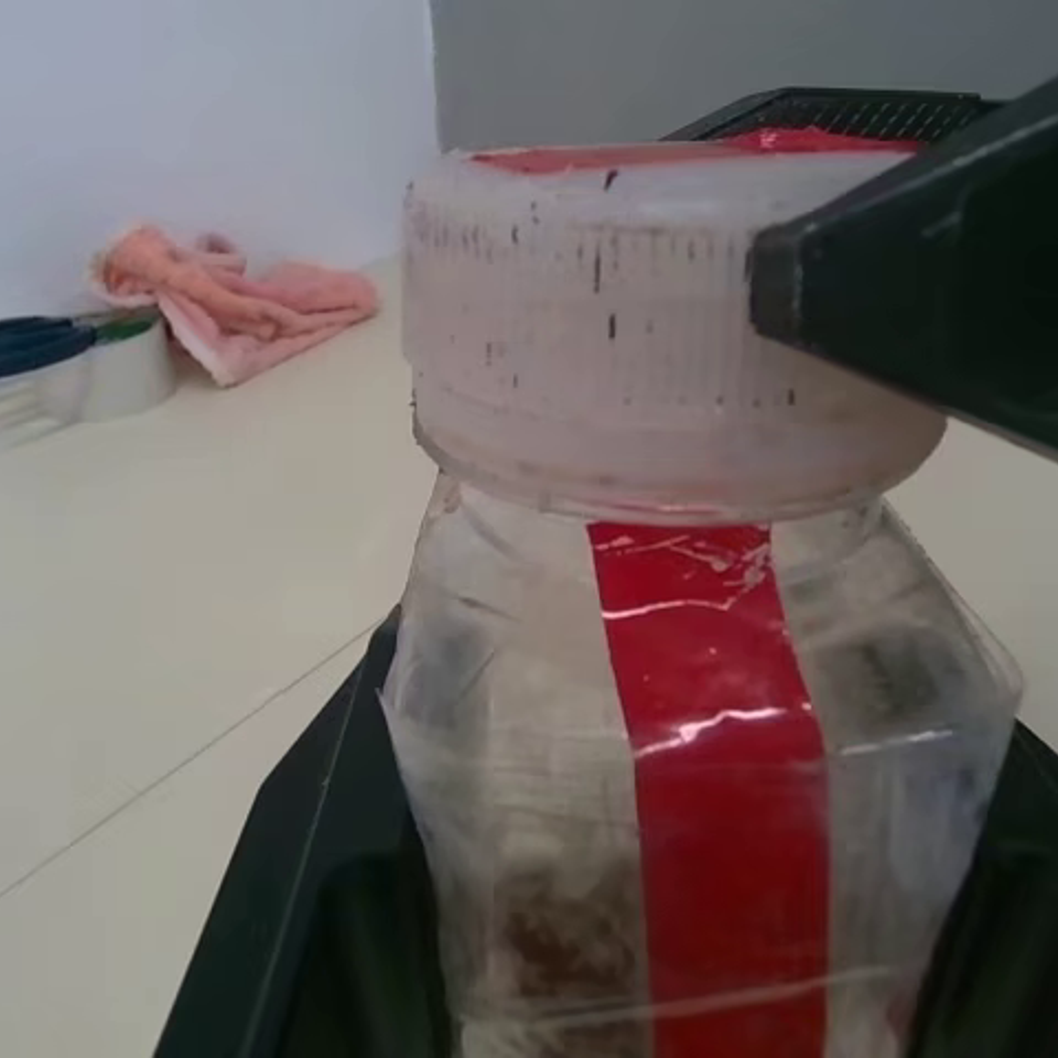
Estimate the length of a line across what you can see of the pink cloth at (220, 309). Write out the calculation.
Physical span ≈ 14.4 cm
Endpoints: (94, 276), (324, 338)
Apparent span = √((324 − 94)² + (338 − 276)²) = 238 px
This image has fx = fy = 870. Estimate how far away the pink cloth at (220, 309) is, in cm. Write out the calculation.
Depth = focal length × physical span ÷ apparent span = 870 × 14.4 ÷ 238 = 52.6 cm
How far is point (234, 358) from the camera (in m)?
0.534
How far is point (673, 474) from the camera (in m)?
0.057
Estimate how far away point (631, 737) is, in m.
0.054
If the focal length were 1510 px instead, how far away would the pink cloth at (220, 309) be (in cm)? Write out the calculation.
Depth = focal length × physical span ÷ apparent span = 1510 × 14.4 ÷ 238 = 91.4 cm
